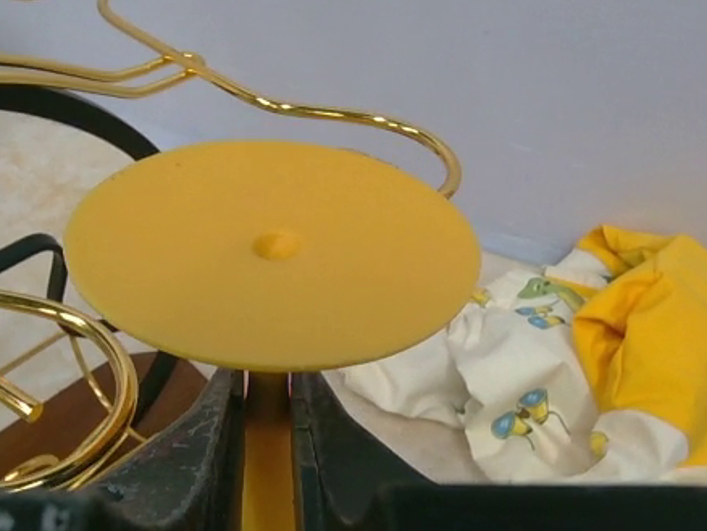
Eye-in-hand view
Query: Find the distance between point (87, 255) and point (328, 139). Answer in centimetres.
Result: 47.3
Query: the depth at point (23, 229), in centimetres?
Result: 51.8
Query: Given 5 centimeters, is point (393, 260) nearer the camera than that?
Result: No
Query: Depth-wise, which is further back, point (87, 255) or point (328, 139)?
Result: point (328, 139)
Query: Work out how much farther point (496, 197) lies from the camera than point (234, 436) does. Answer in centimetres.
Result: 44.1
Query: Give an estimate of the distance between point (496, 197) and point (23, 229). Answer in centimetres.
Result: 40.3
